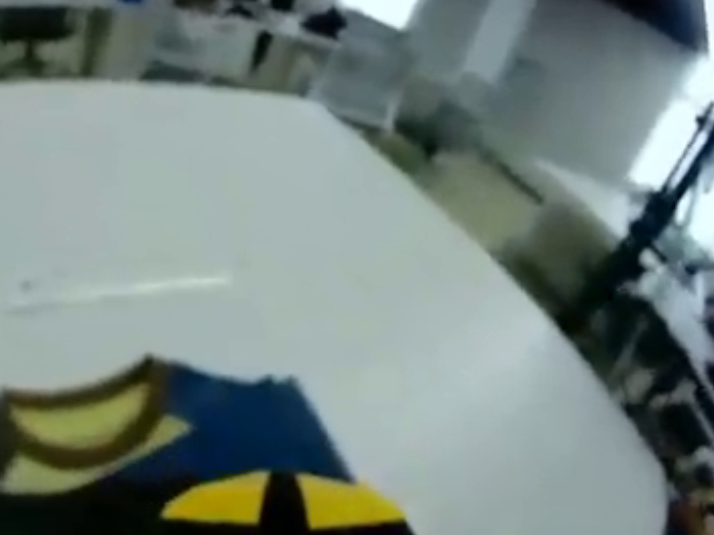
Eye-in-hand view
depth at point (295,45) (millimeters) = 2530
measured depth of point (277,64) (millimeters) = 2969
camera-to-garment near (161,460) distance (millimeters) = 256
